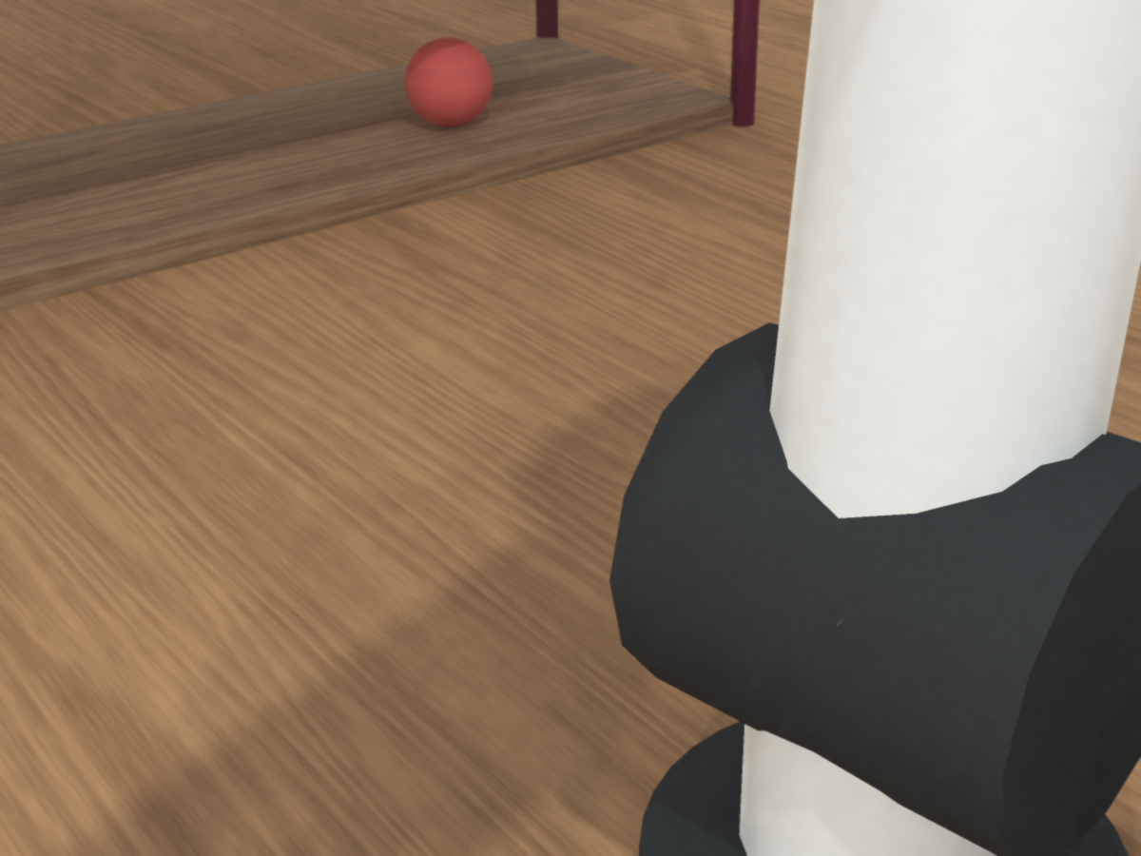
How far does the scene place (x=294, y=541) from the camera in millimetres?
654

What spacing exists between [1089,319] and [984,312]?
24mm

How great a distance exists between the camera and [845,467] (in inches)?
14.34

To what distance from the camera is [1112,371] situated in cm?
36.4

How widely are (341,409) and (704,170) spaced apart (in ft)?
1.239

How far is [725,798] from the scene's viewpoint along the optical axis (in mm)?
464

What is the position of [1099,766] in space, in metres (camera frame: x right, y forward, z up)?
(0.125, 0.390, -0.080)

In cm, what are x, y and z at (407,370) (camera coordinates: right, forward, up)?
(-7.8, 79.1, 2.8)

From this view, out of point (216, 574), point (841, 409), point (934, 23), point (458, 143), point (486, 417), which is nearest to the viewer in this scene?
point (934, 23)

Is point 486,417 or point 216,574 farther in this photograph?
point 486,417

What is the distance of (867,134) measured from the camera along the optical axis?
339mm

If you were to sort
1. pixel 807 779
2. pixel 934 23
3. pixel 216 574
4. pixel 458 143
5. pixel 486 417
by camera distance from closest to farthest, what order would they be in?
pixel 934 23 → pixel 807 779 → pixel 216 574 → pixel 486 417 → pixel 458 143

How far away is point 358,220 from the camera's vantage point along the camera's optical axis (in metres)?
0.971

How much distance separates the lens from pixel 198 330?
0.835 meters

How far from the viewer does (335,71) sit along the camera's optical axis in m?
1.254

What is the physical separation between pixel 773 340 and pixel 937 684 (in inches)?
4.13

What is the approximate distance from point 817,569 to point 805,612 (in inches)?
0.41

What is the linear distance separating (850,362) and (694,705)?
0.754ft

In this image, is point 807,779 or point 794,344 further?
point 807,779

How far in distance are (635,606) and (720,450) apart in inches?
1.82

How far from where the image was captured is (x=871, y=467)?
0.361m

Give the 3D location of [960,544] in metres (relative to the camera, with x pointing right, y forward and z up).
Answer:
(0.083, 0.352, -0.025)

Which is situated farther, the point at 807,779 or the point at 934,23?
the point at 807,779
